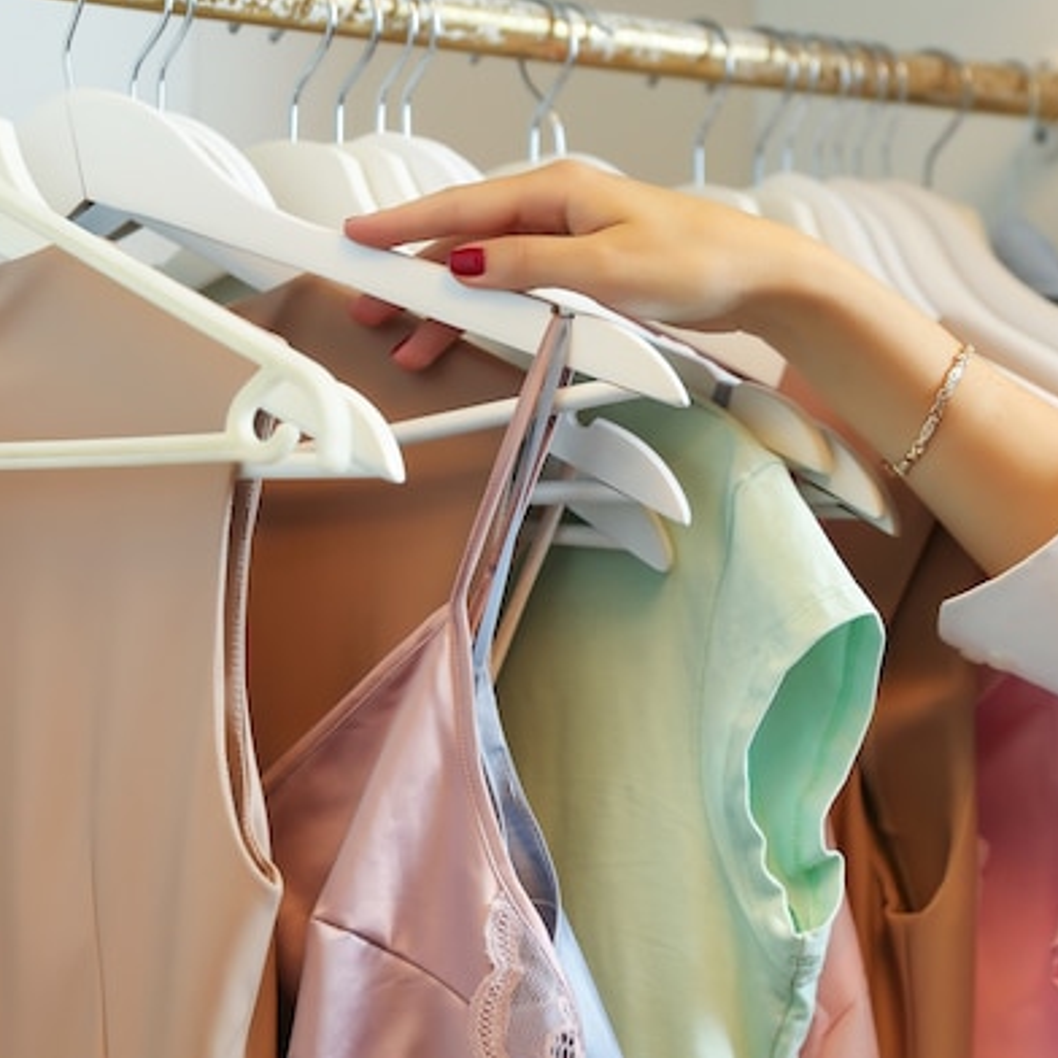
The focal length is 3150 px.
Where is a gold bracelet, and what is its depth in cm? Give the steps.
Location: (935, 411)
Opposite edges: (900, 476), (970, 344)
Size in pixels = √((970 − 900)² + (476 − 344)²) = 149 px
Actual size ≈ 6.2 cm
Depth = focal length × actual size ÷ size in pixels = 3150 × 6.2 ÷ 149 = 131.1 cm
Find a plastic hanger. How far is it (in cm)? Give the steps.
Location: (279, 246)
Opposite edges: (20, 128), (684, 392)
Size in pixels = √((684 − 20)² + (392 − 128)²) = 715 px
Actual size ≈ 28.9 cm
Depth = focal length × actual size ÷ size in pixels = 3150 × 28.9 ÷ 715 = 127.3 cm
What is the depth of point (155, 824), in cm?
117.7
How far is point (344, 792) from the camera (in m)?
1.221
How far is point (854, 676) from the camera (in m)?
1.233
